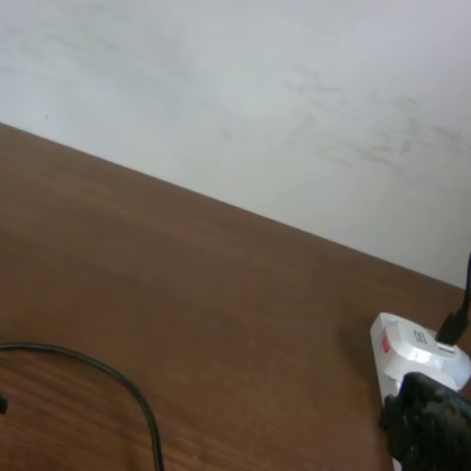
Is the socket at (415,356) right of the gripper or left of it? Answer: Right
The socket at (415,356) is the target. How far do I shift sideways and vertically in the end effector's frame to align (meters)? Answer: 0.175 m right, 0.159 m down
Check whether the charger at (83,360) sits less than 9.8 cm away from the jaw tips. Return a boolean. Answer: False
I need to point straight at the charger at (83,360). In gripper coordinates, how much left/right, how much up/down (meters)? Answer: 0.084 m left, 0.142 m down
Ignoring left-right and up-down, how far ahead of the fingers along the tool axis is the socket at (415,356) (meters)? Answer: ~0.198 m
